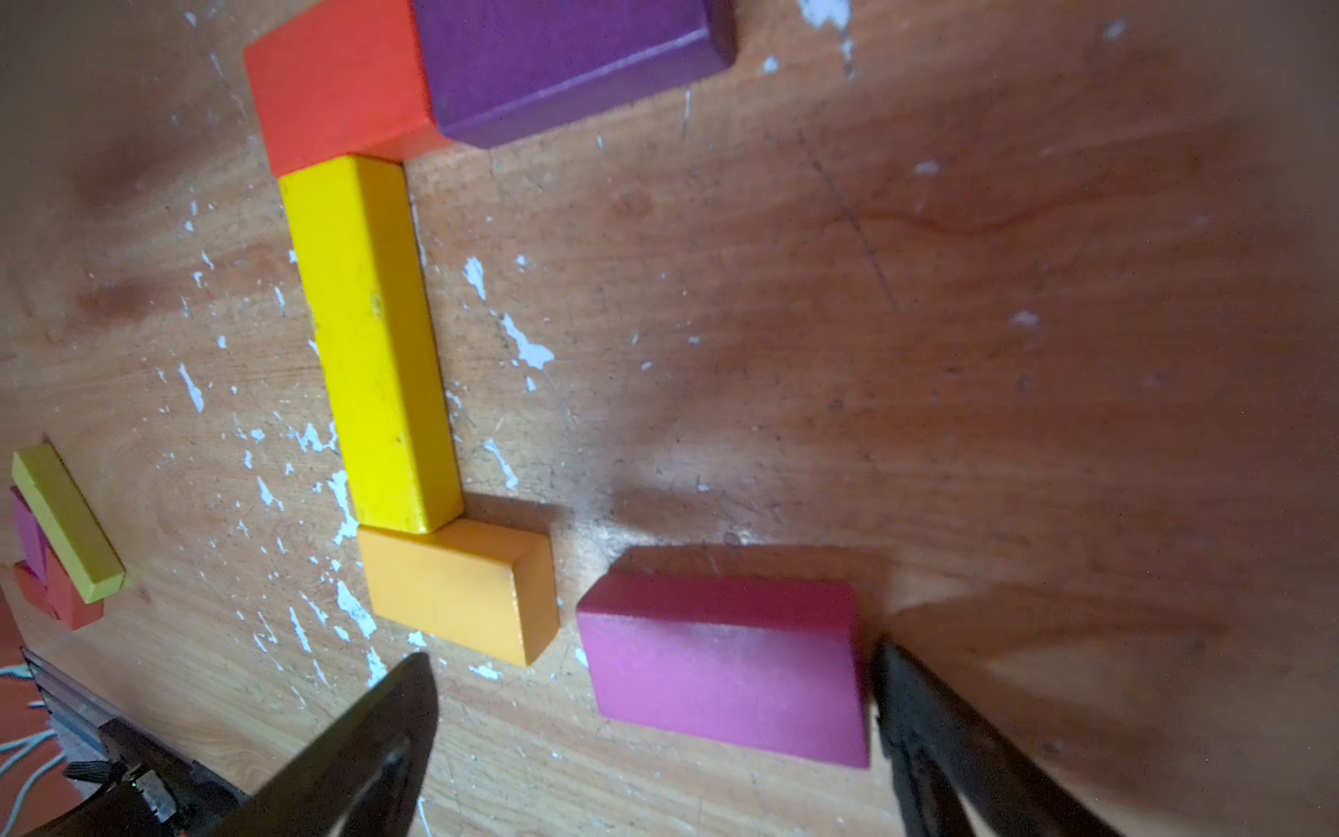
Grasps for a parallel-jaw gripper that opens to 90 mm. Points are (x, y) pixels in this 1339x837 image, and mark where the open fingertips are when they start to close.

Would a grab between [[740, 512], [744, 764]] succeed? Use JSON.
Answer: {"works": true}

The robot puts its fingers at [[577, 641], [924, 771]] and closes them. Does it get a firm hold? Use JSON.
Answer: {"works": true}

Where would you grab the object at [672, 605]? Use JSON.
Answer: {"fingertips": [[674, 499], [743, 775]]}

